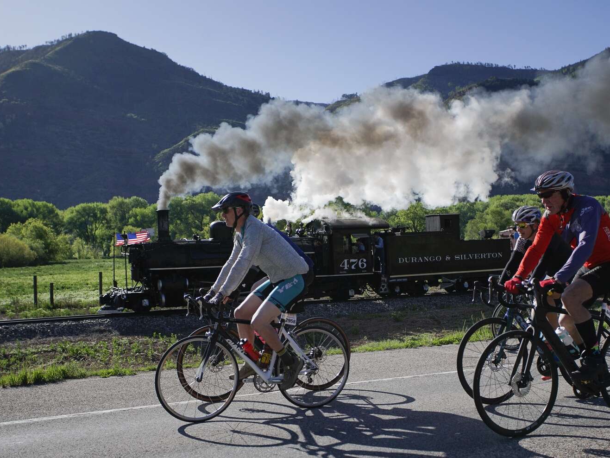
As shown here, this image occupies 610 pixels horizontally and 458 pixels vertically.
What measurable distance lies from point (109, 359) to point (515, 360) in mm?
7758

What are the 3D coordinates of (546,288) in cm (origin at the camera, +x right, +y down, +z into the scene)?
(202, 50, 448)

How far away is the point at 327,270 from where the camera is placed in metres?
19.4

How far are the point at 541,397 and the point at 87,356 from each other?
8.59m

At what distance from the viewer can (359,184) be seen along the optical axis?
27972mm

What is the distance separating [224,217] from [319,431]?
221 centimetres

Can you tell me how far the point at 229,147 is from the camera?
96.4 ft

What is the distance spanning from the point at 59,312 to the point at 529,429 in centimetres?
1791

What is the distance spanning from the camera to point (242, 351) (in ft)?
17.0

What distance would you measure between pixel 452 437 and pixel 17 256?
66259 millimetres

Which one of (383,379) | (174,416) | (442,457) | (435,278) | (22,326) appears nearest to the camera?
(442,457)

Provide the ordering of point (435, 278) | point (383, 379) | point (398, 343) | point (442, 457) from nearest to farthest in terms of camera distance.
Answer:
point (442, 457) < point (383, 379) < point (398, 343) < point (435, 278)

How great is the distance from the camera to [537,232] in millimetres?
5606

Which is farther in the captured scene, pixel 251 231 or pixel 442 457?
pixel 251 231

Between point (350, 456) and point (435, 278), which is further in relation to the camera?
point (435, 278)

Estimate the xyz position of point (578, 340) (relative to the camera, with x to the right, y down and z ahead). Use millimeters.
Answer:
(2452, 1002, 4789)

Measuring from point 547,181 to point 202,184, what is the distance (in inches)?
952

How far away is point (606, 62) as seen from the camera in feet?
71.6

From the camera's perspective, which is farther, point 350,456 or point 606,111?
point 606,111

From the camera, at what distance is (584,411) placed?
196 inches

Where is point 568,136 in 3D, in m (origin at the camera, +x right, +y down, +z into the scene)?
(12.39, -4.32, 25.15)

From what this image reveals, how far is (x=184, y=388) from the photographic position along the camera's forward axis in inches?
208

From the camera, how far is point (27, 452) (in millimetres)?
4447
